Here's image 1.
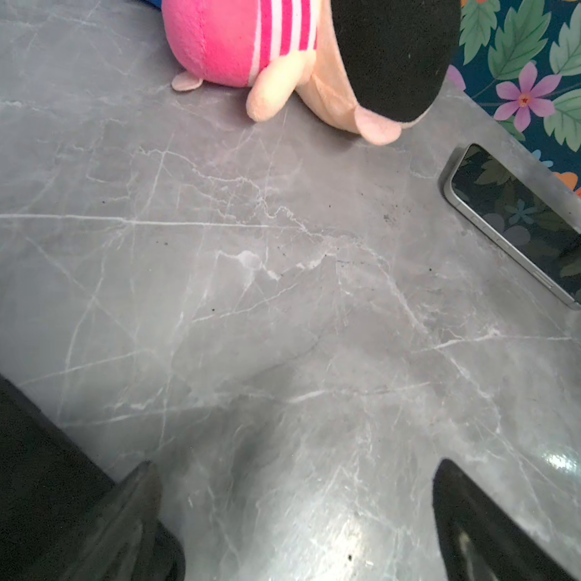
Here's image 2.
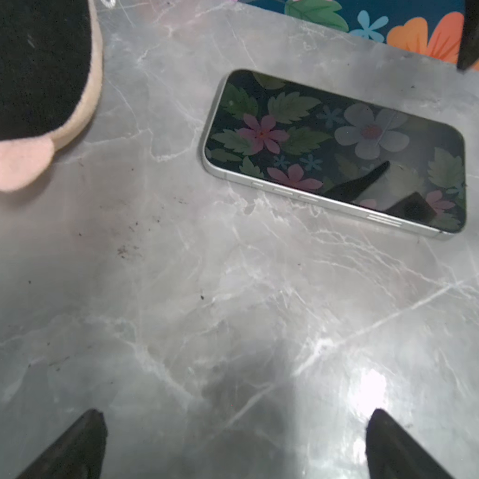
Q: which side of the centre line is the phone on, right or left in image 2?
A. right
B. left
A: A
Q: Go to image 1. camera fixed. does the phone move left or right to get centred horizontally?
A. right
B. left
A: B
